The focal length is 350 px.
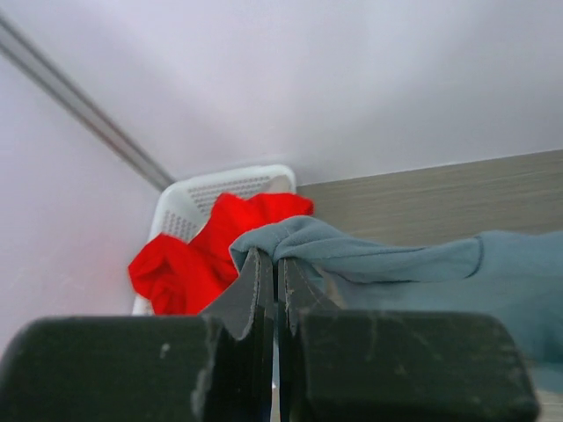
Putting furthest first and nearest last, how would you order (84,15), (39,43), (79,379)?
(39,43)
(84,15)
(79,379)

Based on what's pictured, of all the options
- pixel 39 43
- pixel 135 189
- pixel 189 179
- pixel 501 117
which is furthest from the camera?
pixel 189 179

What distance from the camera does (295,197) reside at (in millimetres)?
501

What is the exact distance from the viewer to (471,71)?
1.433 feet

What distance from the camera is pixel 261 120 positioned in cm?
53.1

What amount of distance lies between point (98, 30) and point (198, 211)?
0.357 m

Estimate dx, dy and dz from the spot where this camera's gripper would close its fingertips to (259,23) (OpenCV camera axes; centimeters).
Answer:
(-2.3, -23.7, 24.6)

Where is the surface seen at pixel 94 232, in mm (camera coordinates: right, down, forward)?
(-284, 30, 518)

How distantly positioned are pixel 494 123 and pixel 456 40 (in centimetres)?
17.4

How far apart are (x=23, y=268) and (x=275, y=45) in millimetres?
408

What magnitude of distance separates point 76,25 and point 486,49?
0.491 m

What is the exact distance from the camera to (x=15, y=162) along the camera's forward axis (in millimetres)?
415

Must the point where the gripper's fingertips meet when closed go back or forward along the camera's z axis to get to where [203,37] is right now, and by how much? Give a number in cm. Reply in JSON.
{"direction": "forward", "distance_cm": 26.4}

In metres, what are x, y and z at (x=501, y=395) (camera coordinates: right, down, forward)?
(0.019, 0.016, 0.030)

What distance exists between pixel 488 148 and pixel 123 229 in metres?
0.619

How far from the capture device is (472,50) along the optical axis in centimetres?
41.1

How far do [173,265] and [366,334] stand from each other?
520mm

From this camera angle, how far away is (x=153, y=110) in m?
0.523

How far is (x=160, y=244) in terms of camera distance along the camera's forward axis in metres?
0.543

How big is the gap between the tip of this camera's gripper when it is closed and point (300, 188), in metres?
0.542

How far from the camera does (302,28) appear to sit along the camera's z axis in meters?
0.398

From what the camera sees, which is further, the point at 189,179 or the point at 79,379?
the point at 189,179

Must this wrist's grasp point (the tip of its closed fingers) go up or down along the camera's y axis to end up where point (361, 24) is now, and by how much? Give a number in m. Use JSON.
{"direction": "up", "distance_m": 0.234}

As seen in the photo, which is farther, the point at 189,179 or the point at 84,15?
the point at 189,179

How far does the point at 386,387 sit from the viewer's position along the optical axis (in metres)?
0.030

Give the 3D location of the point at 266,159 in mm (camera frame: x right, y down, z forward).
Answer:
(-27, -95, 618)
